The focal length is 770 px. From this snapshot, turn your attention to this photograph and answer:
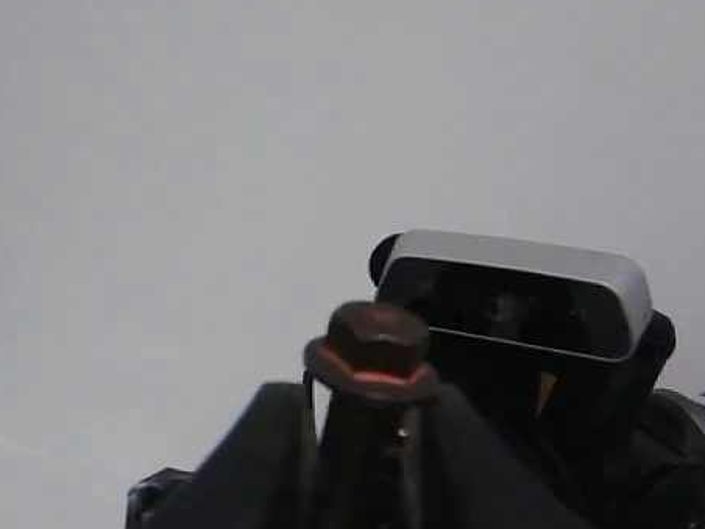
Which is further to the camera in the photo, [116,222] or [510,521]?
[116,222]

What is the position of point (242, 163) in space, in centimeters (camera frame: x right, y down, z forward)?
(-8.0, -7.4, 55.9)

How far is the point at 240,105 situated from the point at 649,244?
301 mm

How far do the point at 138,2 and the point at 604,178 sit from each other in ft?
1.124

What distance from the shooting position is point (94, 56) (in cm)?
54.6

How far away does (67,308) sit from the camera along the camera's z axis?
626 millimetres

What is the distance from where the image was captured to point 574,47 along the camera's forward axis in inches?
19.48

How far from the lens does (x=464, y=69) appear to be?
1.674 ft

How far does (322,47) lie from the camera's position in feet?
1.704

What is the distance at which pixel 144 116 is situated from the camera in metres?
0.557

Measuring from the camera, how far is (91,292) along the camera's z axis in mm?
617

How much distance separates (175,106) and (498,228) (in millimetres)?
247

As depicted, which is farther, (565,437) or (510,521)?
(565,437)

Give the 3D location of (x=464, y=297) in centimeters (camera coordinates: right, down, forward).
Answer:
(3.1, 0.9, 21.6)

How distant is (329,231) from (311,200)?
2.7 cm

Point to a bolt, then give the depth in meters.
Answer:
(370, 355), 0.100 meters

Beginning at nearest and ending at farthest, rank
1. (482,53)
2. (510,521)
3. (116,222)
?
(510,521), (482,53), (116,222)

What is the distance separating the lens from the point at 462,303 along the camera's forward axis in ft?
0.711
